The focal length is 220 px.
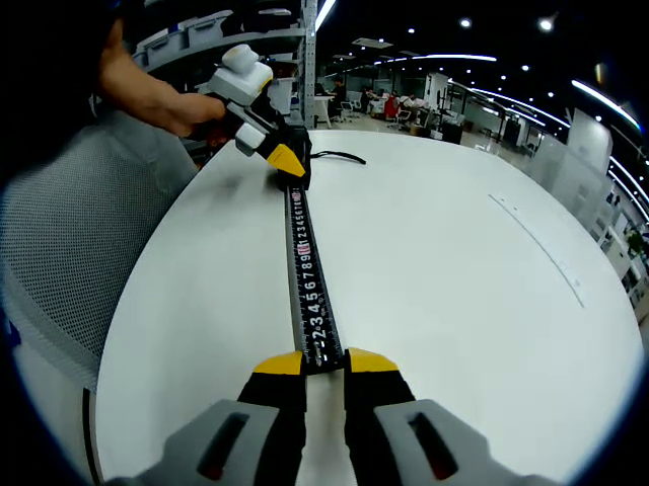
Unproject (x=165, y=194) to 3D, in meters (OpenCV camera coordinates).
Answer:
(-0.283, -0.097, 0.287)

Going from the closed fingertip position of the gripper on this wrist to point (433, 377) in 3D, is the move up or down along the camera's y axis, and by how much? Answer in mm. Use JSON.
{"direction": "down", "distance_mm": 24}

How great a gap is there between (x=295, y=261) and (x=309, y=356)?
81 mm

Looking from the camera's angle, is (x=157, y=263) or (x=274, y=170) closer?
(x=157, y=263)

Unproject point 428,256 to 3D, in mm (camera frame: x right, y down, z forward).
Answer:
(101, 6, 200)

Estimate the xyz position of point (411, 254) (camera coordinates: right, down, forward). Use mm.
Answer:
(82, 4, 202)

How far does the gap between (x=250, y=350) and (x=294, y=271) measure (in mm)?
70

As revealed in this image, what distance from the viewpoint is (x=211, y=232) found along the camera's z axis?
219mm

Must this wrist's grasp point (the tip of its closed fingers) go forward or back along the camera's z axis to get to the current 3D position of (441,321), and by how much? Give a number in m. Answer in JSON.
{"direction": "forward", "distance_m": 0.021}

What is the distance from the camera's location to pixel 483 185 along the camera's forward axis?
0.372 m

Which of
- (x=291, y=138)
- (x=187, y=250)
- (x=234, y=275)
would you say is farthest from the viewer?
(x=291, y=138)

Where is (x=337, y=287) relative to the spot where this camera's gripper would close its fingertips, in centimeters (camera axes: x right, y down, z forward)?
(0.3, -3.2, 4.6)

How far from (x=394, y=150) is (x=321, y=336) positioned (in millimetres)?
496

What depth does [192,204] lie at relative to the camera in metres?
0.267

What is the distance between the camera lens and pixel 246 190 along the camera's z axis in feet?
0.955

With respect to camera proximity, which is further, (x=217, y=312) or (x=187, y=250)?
(x=187, y=250)

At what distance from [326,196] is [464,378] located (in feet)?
0.834

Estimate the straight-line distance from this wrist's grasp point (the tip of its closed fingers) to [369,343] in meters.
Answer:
0.027

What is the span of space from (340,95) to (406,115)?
1.633 meters

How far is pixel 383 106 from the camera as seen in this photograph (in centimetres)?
438.5

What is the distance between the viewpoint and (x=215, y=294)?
6.30 inches

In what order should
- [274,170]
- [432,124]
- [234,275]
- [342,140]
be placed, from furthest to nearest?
[432,124] > [342,140] > [274,170] > [234,275]

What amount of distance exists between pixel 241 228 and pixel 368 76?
6.580 m

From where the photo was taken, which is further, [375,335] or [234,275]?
[234,275]

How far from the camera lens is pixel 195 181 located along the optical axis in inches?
12.95

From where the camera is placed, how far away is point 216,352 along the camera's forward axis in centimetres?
12.3

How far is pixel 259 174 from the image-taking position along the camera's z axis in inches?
13.24
